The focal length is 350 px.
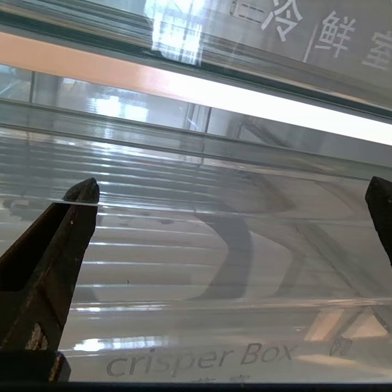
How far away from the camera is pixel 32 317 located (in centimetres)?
7.2

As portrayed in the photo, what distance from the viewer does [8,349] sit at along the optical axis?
0.062 m

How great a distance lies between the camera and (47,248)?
85 millimetres

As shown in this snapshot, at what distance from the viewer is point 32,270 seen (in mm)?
83
